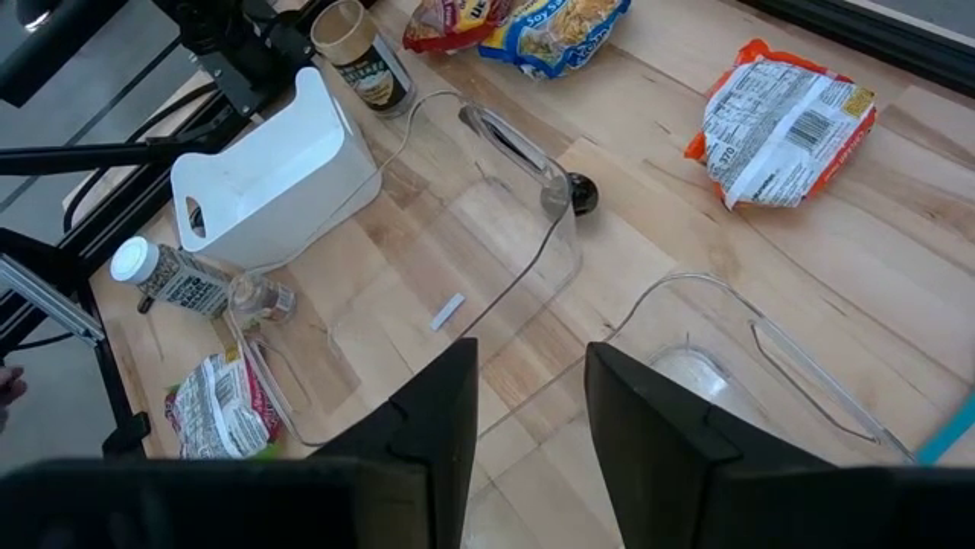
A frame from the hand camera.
Does the small food packet at (789, 115) have a width larger than 20 cm? Answer: no
How far off is the small food packet at (789, 115) from whoever took this picture? Round it. Answer: 36 cm
